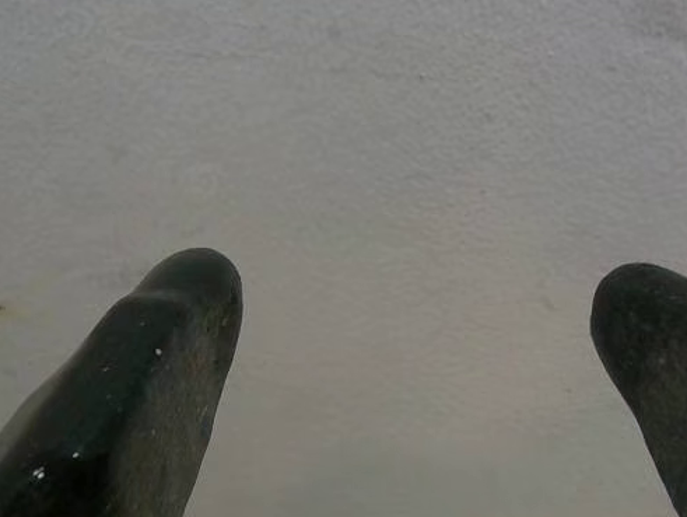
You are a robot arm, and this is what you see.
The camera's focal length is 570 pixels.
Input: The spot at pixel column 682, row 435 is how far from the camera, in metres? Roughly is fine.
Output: 0.08 m
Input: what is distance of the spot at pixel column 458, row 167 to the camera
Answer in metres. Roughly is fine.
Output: 0.22 m
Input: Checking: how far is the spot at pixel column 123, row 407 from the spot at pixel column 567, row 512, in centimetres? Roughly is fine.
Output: 35 cm
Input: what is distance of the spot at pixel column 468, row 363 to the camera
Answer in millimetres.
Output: 282 mm
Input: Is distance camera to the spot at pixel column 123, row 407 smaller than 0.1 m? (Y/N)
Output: Y
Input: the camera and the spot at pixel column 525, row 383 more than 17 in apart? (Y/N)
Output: N
